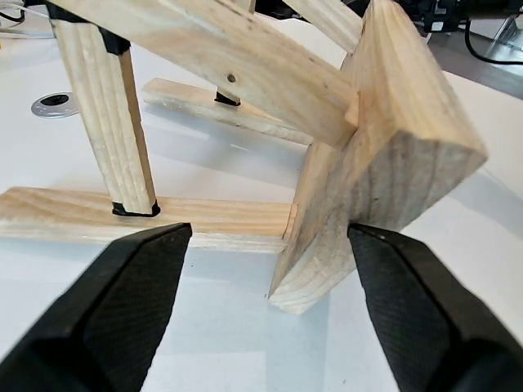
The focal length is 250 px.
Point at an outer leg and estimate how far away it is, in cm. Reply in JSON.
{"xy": [95, 55], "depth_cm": 10.4}
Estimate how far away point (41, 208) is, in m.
0.17
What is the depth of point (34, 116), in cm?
27.1
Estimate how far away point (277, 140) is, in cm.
28.7
